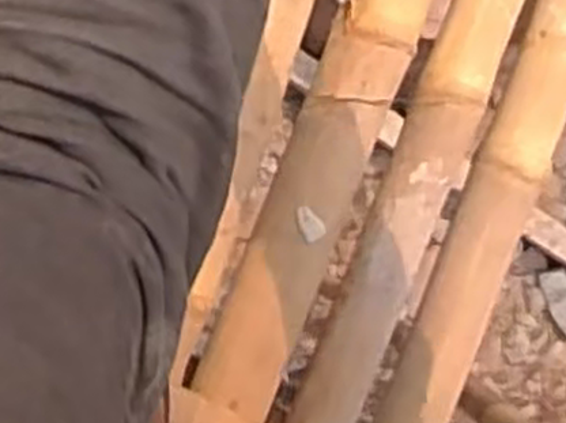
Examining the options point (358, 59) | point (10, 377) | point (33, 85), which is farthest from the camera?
point (358, 59)

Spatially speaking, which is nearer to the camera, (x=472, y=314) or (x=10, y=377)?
(x=10, y=377)

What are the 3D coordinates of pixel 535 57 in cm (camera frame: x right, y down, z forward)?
(18.0, -10.9, 74.6)

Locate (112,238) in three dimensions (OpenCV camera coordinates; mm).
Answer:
(-48, 8, 290)

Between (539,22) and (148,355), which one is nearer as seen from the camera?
(148,355)

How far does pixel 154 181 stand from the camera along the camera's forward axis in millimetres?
307

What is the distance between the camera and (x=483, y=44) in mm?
739

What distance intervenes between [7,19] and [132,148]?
5.1 centimetres

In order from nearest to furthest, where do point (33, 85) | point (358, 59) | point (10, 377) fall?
1. point (10, 377)
2. point (33, 85)
3. point (358, 59)

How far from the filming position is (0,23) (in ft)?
0.954

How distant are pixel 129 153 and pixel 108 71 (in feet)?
0.081

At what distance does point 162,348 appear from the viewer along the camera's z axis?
0.315m

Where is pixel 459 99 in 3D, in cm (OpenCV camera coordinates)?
(12.4, -7.9, 73.9)

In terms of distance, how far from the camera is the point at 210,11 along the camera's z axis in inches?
11.91

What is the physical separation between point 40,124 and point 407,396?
533mm

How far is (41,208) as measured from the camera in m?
0.280

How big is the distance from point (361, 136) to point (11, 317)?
499 mm

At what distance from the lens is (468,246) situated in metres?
0.758

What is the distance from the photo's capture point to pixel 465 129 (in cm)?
74.5

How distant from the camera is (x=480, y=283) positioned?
757 mm

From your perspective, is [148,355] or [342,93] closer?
[148,355]

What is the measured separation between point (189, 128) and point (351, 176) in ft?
1.376

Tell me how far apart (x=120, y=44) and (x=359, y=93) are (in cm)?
43.9
